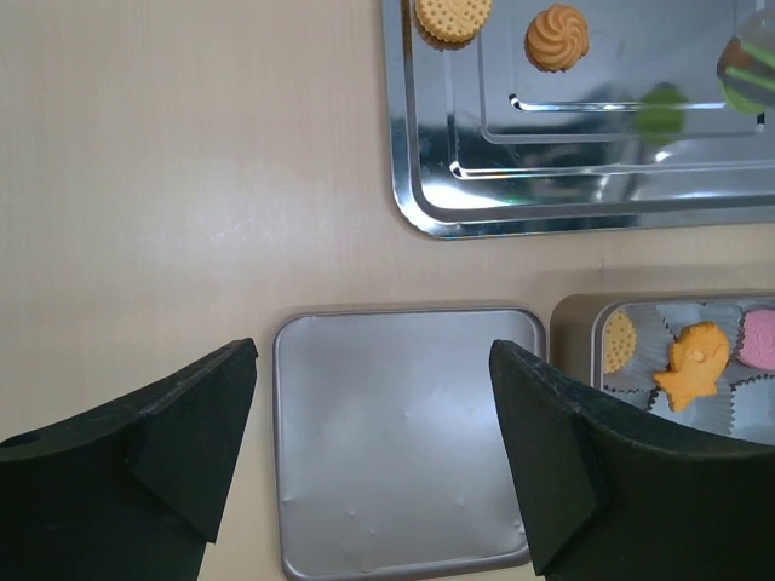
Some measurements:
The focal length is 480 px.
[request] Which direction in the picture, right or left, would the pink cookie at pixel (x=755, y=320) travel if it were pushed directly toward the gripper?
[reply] left
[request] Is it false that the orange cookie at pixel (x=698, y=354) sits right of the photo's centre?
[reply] no
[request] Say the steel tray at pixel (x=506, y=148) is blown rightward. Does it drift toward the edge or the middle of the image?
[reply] the edge
